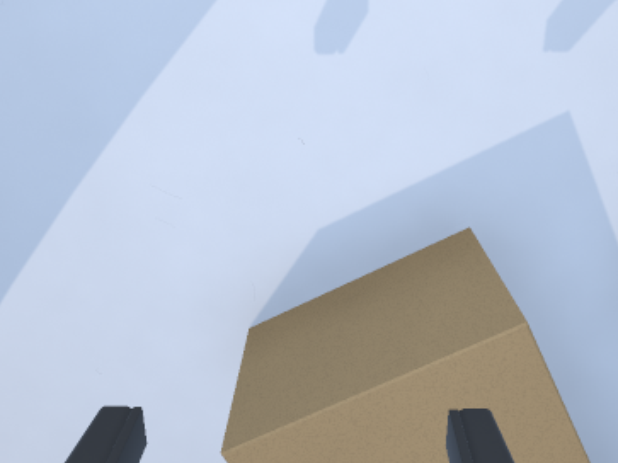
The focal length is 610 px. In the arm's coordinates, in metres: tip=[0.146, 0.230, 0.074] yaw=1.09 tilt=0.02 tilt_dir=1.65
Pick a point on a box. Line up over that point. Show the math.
Box: pixel (385, 399)
Spot straight below the gripper: (309, 230)
Gap right in the image: about 0.027 m
Gap up in the image: about -0.026 m
Image right, in the arm's axes = (cos(yaw), sin(yaw)) = (cos(1.09), sin(1.09)) = (0.462, 0.887)
Image up, in the arm's axes = (-sin(yaw), cos(yaw)) = (-0.887, 0.462)
Move = gap right * image right + gap up * image up = 0.027 * (0.462, 0.887) + (-0.026) * (-0.887, 0.462) = (0.036, 0.012) m
Goal = tip + move = (0.146, 0.230) + (0.036, 0.012) = (0.182, 0.242) m
Length of the move = sqrt(0.036^2 + 0.012^2) = 0.038 m
Lined up to begin with (within 0.02 m)? 0.038 >= 0.02, so no
